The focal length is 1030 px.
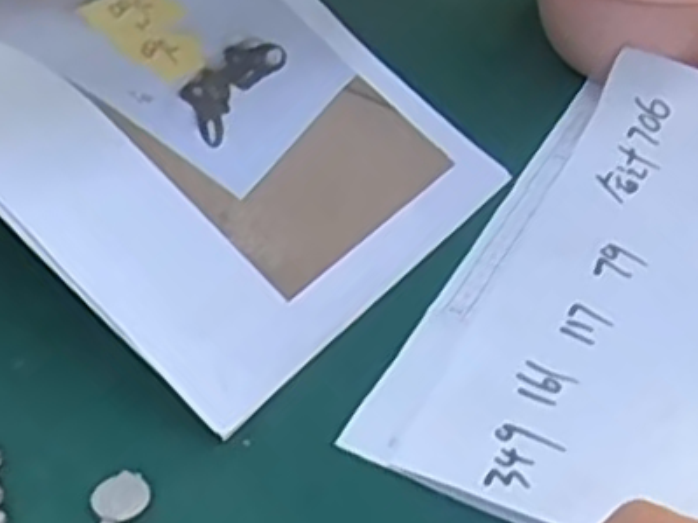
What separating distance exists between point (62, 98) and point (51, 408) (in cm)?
13.4

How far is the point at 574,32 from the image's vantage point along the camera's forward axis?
577 millimetres

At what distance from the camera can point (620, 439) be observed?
415mm

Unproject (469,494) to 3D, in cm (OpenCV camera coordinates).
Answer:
(4.7, 8.9, 40.1)

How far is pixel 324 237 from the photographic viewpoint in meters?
0.486

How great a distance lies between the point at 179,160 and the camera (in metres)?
0.476

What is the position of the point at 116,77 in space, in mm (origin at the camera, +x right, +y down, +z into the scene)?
(-103, -84, 488)

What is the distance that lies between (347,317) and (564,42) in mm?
235

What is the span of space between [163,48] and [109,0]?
0.040 m

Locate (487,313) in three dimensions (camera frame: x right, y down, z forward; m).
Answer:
(0.064, 0.024, 0.468)

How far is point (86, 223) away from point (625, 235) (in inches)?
9.77

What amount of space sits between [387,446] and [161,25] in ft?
0.772

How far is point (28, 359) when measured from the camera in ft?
1.506

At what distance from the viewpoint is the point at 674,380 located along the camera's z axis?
1.435 feet

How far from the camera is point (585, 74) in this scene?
59.8 cm

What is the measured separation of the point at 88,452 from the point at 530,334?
18.6 centimetres

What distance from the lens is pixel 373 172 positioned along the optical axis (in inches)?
20.33

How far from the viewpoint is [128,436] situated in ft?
1.399
